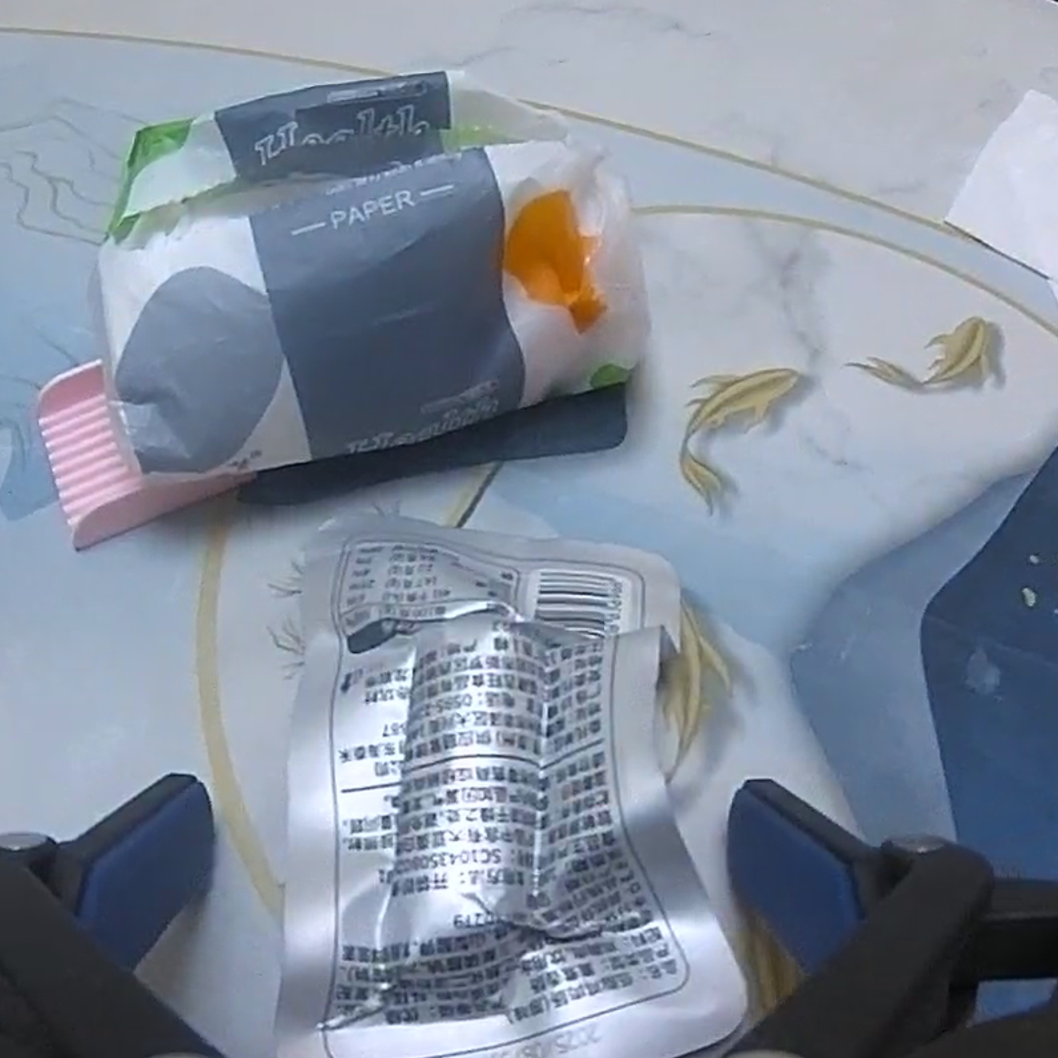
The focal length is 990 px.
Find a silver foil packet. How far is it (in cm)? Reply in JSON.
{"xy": [494, 894], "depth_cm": 13.9}
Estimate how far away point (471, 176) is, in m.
0.168
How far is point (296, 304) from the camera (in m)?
0.168
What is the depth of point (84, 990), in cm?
6.5
